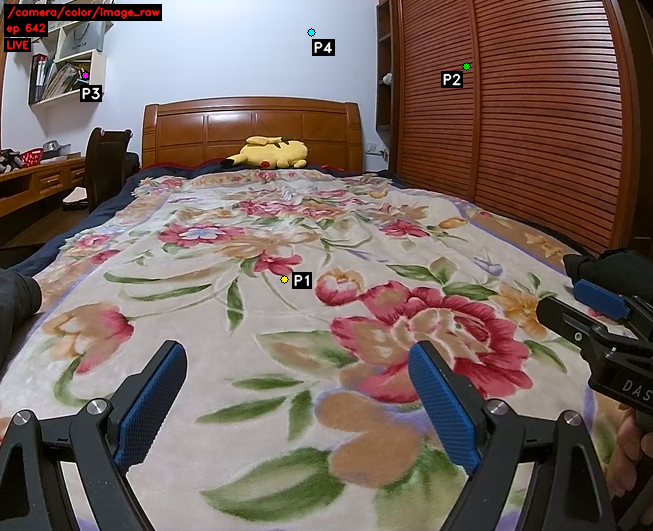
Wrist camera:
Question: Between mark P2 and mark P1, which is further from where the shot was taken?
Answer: That would be mark P2.

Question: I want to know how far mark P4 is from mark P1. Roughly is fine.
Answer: It's about 197 cm.

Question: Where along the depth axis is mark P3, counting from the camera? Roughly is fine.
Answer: About 113 cm from the camera.

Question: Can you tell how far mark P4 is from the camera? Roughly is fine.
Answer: I'd say 162 cm.

